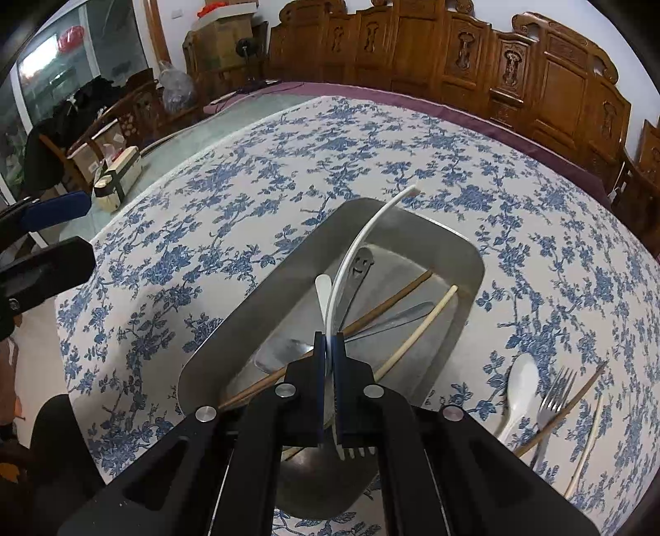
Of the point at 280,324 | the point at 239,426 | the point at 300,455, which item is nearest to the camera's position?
the point at 239,426

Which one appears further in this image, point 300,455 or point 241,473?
point 300,455

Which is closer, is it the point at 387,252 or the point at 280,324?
the point at 280,324

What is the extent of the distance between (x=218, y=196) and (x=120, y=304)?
19.6cm

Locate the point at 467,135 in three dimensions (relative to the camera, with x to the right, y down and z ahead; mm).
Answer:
(283, -290, 399)

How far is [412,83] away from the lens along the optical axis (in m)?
0.89

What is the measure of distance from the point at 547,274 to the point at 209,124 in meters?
0.81

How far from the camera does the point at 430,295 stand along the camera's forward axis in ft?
0.66

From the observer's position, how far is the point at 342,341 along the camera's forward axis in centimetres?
11.4

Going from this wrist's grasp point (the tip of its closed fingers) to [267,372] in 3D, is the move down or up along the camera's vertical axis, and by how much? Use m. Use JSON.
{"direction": "down", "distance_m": 0.034}

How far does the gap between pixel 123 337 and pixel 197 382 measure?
147 millimetres

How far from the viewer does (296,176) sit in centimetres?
32.4

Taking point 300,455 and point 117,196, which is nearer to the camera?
point 300,455

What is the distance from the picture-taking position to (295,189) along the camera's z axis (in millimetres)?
306

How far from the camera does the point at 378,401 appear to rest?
74 mm

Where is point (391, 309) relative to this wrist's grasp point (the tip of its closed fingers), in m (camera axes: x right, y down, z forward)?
(0.049, -0.012, 0.069)

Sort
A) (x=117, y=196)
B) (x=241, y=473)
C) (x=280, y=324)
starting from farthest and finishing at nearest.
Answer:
1. (x=117, y=196)
2. (x=280, y=324)
3. (x=241, y=473)

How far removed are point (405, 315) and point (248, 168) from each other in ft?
1.03

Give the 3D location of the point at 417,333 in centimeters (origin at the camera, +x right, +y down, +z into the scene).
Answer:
(6.7, 4.2, 18.1)

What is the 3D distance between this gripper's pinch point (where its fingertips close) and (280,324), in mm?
81

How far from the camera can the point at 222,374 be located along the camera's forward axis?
0.16 meters

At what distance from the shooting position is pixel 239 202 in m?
0.30

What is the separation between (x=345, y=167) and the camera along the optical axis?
0.33 metres

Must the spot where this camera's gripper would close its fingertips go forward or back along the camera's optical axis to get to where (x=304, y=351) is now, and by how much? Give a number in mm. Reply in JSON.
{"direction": "forward", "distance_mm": 56}

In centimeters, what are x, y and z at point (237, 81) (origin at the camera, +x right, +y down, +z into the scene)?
(-58.9, -128.2, 120.4)

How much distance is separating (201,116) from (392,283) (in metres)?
1.76

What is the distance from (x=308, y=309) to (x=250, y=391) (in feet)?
0.26
